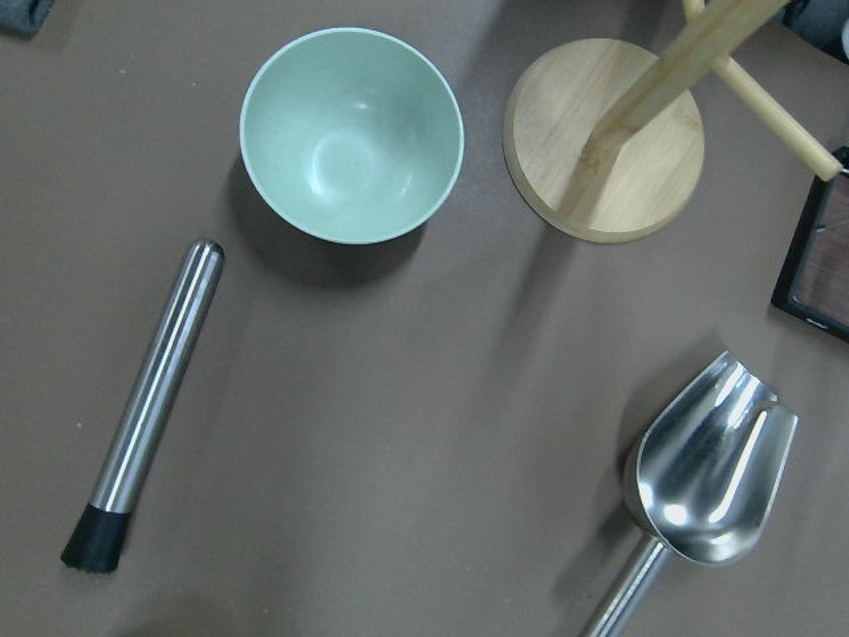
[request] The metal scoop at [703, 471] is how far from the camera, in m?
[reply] It's 0.414 m away.
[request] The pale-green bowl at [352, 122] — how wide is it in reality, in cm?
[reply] Just about 13.3 cm.
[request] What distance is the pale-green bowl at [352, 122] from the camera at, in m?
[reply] Maybe 0.424 m.
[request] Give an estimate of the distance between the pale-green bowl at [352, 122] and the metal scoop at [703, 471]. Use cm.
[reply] roughly 33.8 cm
